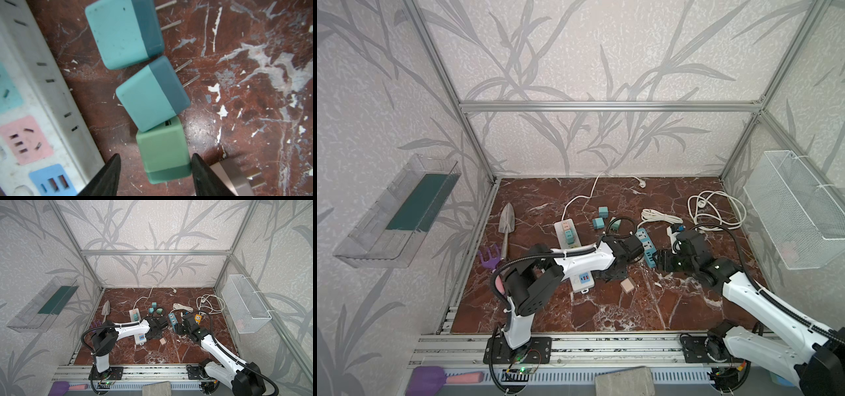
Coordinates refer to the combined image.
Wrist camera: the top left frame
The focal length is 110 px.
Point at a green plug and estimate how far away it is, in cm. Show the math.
Position in the image: (162, 149)
Endpoints: (141, 157), (187, 144)
Size in the image = √((187 - 141)² + (157 - 144)²) = 48 px
Actual size ≈ 4.0 cm
Distance = focal length × actual size / size in the image = 110 × 4.0 / 48 = 9.2 cm
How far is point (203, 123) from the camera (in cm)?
11.2
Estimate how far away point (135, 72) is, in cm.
10.3
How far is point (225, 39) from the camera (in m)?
0.095
